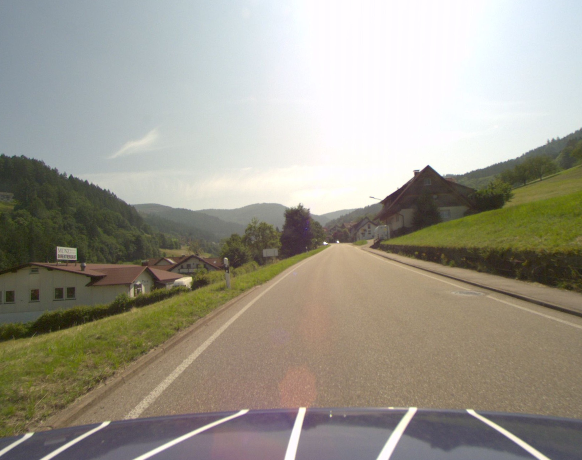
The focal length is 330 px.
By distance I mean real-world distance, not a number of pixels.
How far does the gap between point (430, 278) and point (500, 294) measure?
176 inches

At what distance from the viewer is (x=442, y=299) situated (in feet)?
27.9

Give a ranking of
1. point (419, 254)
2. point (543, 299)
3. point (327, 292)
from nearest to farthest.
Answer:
point (543, 299)
point (327, 292)
point (419, 254)

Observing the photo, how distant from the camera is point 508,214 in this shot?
15.4 m

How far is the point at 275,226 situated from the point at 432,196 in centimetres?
2514

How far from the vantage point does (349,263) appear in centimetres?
2298

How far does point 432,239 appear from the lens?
20723 mm

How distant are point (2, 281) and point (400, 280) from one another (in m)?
44.4

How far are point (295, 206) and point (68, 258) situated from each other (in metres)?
40.5

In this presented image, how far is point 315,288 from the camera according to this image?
37.8 ft

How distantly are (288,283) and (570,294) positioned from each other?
8.96 m

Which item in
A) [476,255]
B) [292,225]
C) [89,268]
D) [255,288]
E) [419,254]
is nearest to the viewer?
[255,288]

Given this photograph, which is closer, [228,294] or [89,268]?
[228,294]

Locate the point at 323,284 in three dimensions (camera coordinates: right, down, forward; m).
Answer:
(1.29, 2.08, 12.26)

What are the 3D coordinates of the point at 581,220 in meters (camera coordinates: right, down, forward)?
(8.80, -0.30, 9.54)

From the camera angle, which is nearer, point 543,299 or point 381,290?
point 543,299

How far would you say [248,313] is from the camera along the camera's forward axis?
7863mm

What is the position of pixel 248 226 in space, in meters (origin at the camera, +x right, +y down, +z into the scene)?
(-6.47, -0.53, 51.69)

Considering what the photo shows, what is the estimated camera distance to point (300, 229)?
7167 centimetres

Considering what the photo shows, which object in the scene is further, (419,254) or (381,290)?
(419,254)

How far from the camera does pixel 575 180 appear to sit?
74481 mm

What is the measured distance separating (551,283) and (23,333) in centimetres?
3859

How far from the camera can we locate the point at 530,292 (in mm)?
8398
